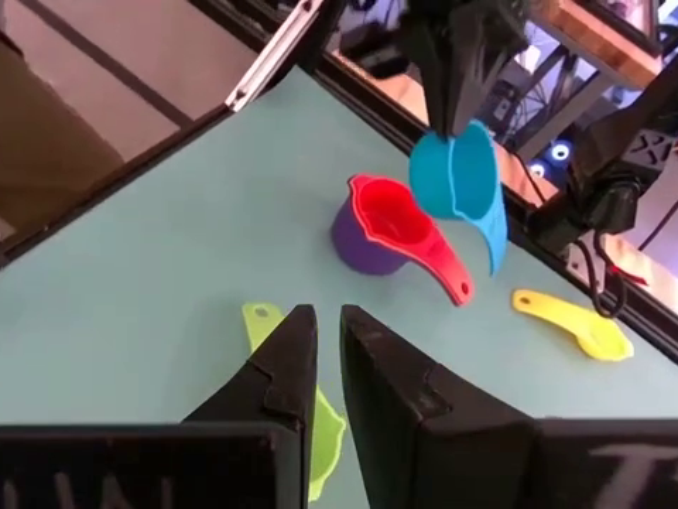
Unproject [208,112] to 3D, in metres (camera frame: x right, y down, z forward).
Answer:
(-0.140, -0.152, 0.478)

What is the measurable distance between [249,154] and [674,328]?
568 millimetres

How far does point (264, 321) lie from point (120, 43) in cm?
168.7

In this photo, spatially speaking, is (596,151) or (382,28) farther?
(596,151)

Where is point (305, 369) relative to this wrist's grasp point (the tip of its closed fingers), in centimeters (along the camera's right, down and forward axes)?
(-0.5, 0.1, -3.6)

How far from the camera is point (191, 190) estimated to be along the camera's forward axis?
0.411m

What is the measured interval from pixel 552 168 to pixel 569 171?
4.202 feet

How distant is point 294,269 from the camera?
41.6 cm

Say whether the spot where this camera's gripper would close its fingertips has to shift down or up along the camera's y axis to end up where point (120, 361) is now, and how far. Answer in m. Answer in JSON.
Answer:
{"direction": "down", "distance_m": 0.057}

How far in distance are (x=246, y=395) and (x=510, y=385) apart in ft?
1.449

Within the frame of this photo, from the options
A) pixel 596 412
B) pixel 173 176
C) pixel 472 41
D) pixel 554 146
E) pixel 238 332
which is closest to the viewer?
pixel 472 41

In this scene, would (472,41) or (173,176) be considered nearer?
(472,41)

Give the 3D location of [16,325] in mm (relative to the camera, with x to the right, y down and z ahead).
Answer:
(-217, 48, 288)

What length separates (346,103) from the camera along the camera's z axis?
1.913ft

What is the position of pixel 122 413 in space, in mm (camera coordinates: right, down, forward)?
(-144, 105, 291)

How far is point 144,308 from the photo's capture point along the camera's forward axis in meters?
0.334

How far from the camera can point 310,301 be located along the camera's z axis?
404 millimetres

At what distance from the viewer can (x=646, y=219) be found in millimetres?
2730

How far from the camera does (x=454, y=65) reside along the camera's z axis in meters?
0.304

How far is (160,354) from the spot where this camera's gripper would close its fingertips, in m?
0.254

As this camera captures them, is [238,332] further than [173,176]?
No

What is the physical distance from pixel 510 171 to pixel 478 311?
27.2 cm

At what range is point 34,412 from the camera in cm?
26.8

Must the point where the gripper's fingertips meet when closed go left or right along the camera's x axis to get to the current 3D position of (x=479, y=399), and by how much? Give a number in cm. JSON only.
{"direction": "right", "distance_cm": 2.0}

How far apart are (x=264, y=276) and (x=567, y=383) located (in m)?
0.330

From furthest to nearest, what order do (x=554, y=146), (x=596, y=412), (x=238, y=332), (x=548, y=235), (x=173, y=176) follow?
(x=554, y=146) > (x=548, y=235) > (x=596, y=412) > (x=173, y=176) > (x=238, y=332)

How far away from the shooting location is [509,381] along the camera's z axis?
45.8cm
